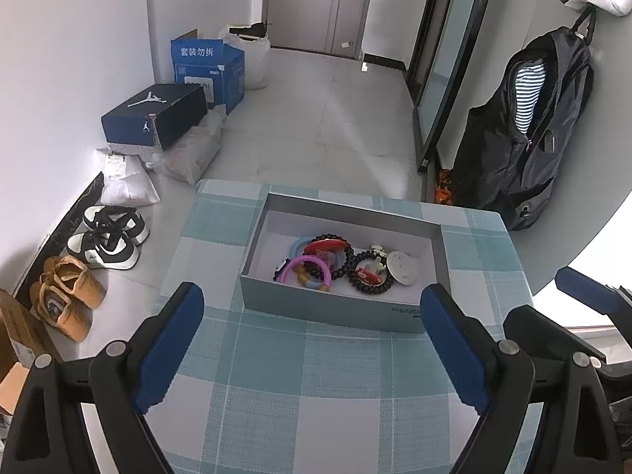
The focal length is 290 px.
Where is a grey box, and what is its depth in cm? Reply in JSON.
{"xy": [288, 218], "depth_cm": 29.9}
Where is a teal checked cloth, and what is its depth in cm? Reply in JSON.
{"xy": [275, 410], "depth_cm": 19.9}
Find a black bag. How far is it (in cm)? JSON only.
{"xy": [504, 171], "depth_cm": 45.8}
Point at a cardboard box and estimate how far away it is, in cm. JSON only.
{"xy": [212, 64], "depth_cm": 111.0}
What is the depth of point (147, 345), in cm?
6.8
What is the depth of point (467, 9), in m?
0.783
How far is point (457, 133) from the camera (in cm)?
92.9
